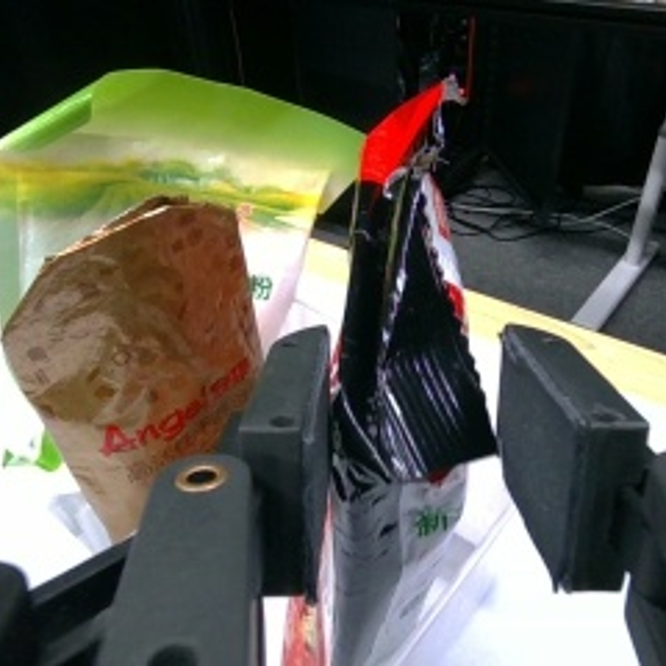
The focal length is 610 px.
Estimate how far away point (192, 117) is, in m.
0.24
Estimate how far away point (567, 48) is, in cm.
155.6
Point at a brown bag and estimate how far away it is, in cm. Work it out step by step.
Position in the image: (131, 339)
Opposite edges: (45, 423), (250, 301)
Size in pixels = sqrt((250 - 45)^2 + (423 - 301)^2) = 239 px
Actual size ≈ 8.4 cm
Distance = focal length * actual size / size in pixels = 610 * 8.4 / 239 = 21.4 cm
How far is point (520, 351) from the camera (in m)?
0.09
